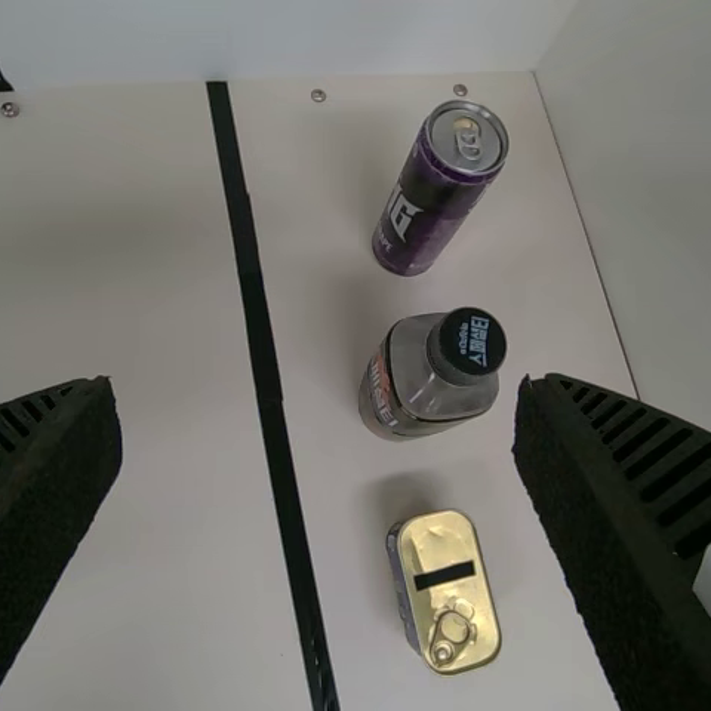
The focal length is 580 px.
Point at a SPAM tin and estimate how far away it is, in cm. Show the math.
Location: (446, 591)
Endpoints: (423, 514), (463, 671)
Span in pixels = √((463 - 423)² + (671 - 514)²) = 162 px
Real span ≈ 10.0 cm
Distance from the camera = focal length · real span / span in pixels = 580 · 10.0 / 162 = 35.8 cm
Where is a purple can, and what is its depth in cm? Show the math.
Location: (440, 184)
Endpoints: (402, 171), (473, 207)
Span in pixels = √((473 - 402)² + (207 - 171)²) = 80 px
Real span ≈ 5.3 cm
Distance from the camera = focal length · real span / span in pixels = 580 · 5.3 / 80 = 38.4 cm
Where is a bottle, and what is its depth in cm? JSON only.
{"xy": [433, 372], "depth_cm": 32.2}
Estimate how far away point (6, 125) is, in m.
0.465
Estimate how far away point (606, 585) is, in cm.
7.4
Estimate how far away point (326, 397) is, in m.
0.451
